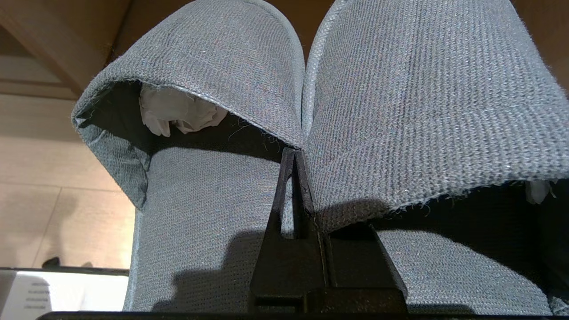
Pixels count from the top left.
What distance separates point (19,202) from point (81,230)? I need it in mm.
172
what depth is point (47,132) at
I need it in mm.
754
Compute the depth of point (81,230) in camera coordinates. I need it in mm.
668
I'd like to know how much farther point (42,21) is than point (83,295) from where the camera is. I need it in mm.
198
